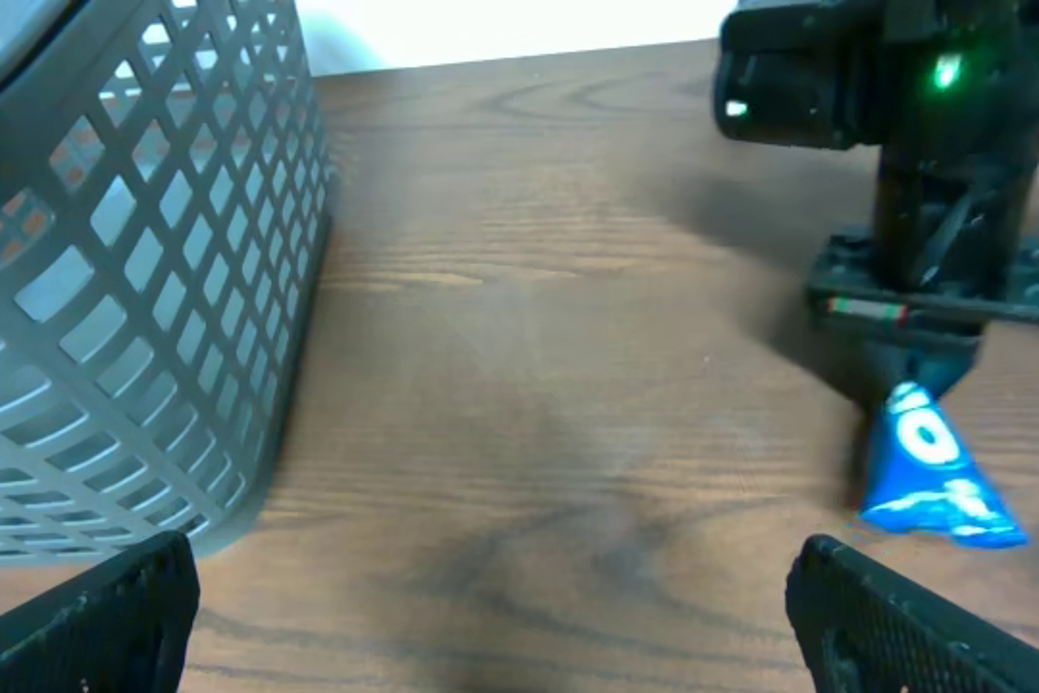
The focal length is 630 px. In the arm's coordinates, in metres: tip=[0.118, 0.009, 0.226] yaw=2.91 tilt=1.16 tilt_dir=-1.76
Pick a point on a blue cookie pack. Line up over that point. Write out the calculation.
Blue cookie pack: at (934, 497)
Spot straight below the gripper: below the picture
Gap right in the picture ≈ 0.187 m
Gap up in the picture ≈ 0.095 m
Picture right, in the arm's axes = (cos(yaw), sin(yaw)) = (cos(2.91), sin(2.91)) = (-0.973, 0.230)
Picture up, in the arm's axes = (-sin(yaw), cos(yaw)) = (-0.230, -0.973)
Move = gap right × picture right + gap up × picture up = 0.187 × (-0.973, 0.230) + 0.095 × (-0.230, -0.973) = (-0.204, -0.049) m
New position = tip + move = (0.118, 0.009) + (-0.204, -0.049) = (-0.086, -0.040) m
Distance to move = √((-0.204)² + (-0.049)²) = 0.210 m
Lined up already (within 0.02 m)? 0.210 ≥ 0.02, so no
